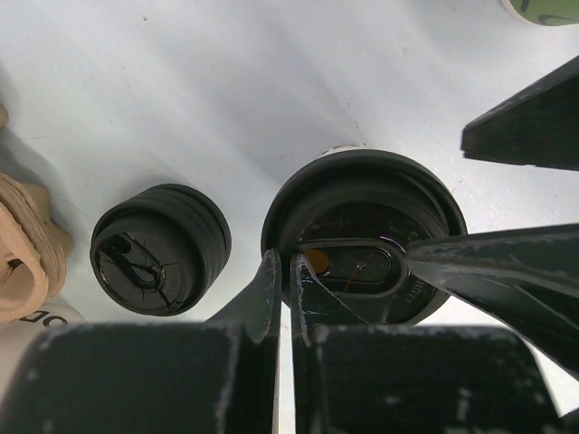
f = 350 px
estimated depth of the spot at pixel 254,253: 28 centimeters
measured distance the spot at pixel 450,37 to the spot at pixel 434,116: 5 centimeters
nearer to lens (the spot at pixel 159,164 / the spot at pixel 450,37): the spot at pixel 450,37
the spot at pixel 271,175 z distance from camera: 26 centimeters
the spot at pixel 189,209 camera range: 25 centimeters
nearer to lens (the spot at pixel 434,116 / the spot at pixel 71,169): the spot at pixel 434,116
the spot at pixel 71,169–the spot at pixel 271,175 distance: 16 centimeters
